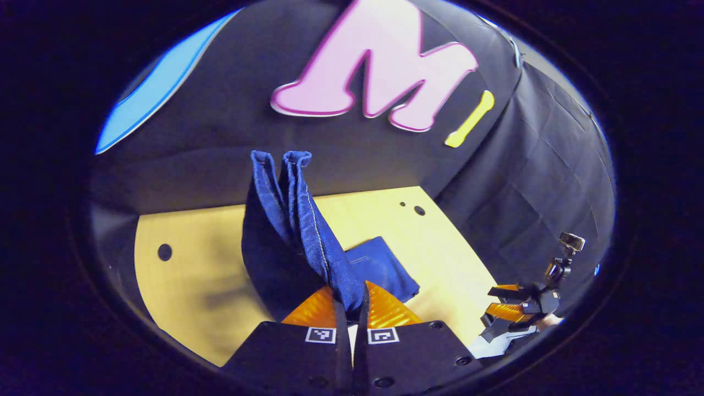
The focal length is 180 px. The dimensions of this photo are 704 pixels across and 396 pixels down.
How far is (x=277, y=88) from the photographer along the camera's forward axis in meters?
0.170

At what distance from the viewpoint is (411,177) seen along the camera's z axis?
0.640 meters

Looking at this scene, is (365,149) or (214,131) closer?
(214,131)

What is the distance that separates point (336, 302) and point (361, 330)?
0.032 m

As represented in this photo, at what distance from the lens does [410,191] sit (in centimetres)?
75.4

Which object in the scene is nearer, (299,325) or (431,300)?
(299,325)

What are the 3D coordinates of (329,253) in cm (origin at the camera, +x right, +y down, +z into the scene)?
(-1.4, 3.8, 10.8)

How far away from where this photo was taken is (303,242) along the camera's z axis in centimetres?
10.1

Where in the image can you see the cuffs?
(296,160)

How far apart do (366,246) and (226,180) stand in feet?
1.305

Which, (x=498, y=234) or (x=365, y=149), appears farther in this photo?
(x=498, y=234)

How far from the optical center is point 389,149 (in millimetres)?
410

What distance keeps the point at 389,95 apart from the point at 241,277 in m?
0.513

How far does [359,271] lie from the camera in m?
0.408

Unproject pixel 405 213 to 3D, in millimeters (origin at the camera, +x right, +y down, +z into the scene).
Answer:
(205, 49, 647)

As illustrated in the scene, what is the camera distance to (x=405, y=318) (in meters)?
0.073

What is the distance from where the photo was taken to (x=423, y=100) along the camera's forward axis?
273 millimetres

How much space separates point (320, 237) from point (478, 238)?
979 millimetres
